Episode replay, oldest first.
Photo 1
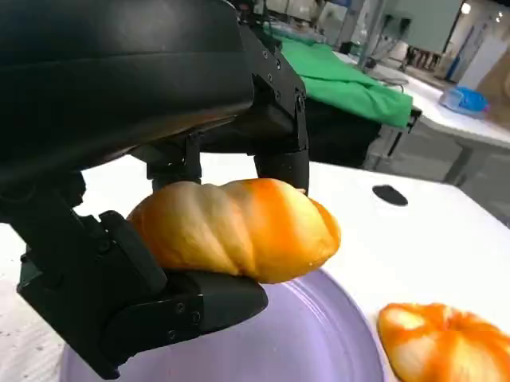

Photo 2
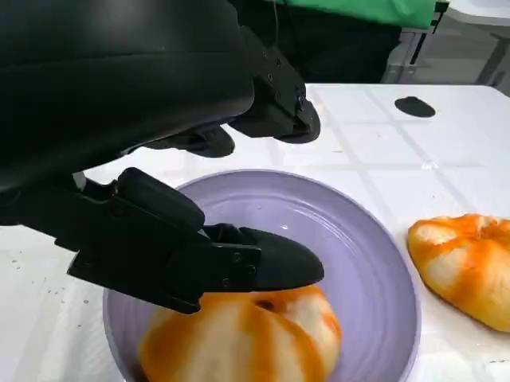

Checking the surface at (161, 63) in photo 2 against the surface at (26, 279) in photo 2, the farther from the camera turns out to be the surface at (26, 279) in photo 2.
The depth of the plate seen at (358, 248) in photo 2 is 24.1 cm.
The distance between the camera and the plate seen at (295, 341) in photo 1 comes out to 23.1 cm.
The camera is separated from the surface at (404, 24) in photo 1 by 106.5 cm.
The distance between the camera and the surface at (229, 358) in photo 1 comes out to 21.0 cm.
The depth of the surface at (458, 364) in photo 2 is 19.2 cm.
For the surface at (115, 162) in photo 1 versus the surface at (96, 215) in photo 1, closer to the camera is the surface at (96, 215) in photo 1.
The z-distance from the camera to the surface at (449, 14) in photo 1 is 87.5 cm.
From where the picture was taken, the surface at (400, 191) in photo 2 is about 31.5 cm away.
